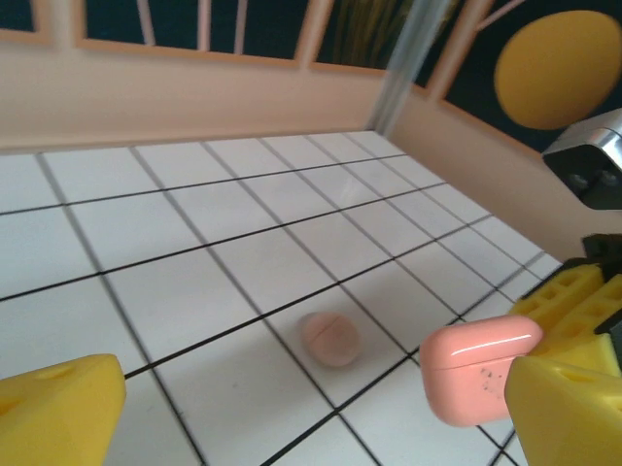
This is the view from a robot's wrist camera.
> Which one is closer up, the case at <476, 374> or the round pink disc at <330, 338>? Use a full sentence.
The case at <476, 374> and the round pink disc at <330, 338> differ in depth, and the closer of them is the case.
> Which one is closer up, the spot at <400, 307> or the spot at <104, 433>? Use a full sentence.
The spot at <400, 307> and the spot at <104, 433> differ in depth, and the closer of them is the spot at <104, 433>.
> Which one is closer up, the spot at <46, 61> or the spot at <465, 255>? Use a full sentence.
The spot at <46, 61> and the spot at <465, 255> differ in depth, and the closer of them is the spot at <46, 61>.
> Which one is closer up, the spot at <81, 67> or the spot at <477, 47>? Use a full sentence.
The spot at <81, 67> and the spot at <477, 47> differ in depth, and the closer of them is the spot at <81, 67>.
> At what distance from the camera does the spot at <238, 52> appear? No need to be exact. Use a full sentence.
The spot at <238, 52> appears at a camera distance of 549 mm.
> If you measured straight from the spot at <465, 255> to the round pink disc at <330, 338> with a ruler, what would you get? No need to be exact. Use a full sentence.
In the real scene, the spot at <465, 255> and the round pink disc at <330, 338> are separated by 285 mm, point to point.
> Using depth, how far is the spot at <477, 47> from the case at <476, 374>? No need to be exact. Use a full sentence.
The distance of the spot at <477, 47> from the case at <476, 374> is about 701 mm.
